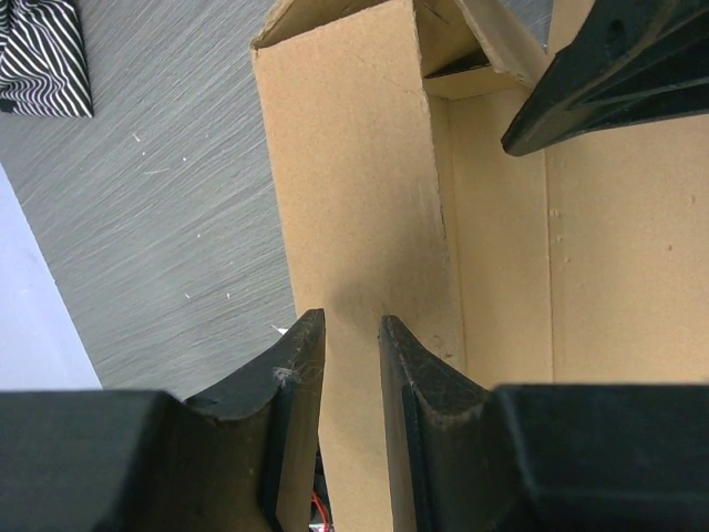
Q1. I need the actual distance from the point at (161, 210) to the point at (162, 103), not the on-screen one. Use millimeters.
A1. 102 millimeters.

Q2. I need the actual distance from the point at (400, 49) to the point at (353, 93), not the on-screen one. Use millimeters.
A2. 19 millimeters.

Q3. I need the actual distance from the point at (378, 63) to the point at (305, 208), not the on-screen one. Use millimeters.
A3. 54 millimeters.

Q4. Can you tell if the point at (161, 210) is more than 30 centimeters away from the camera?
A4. Yep.

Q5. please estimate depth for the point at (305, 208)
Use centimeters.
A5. 15.6 centimeters.

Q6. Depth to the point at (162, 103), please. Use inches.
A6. 16.0 inches.

